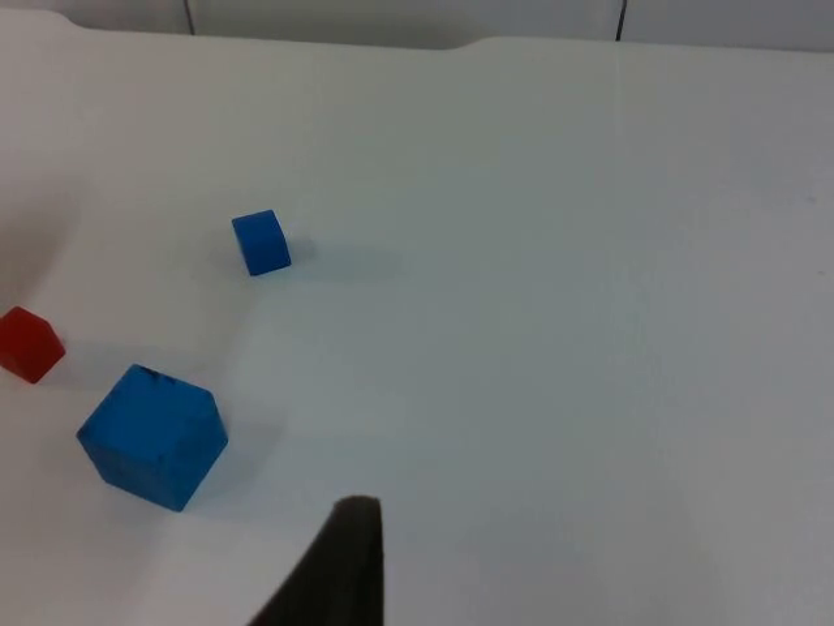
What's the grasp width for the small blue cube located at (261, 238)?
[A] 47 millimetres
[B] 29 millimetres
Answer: B
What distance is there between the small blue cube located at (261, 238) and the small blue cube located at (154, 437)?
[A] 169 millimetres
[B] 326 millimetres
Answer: A
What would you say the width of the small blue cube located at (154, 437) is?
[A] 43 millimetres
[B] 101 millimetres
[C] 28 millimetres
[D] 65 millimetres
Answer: D
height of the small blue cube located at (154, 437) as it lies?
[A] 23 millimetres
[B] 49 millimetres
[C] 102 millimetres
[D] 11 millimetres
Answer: B
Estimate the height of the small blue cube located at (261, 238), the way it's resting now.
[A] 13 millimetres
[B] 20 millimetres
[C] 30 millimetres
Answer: C
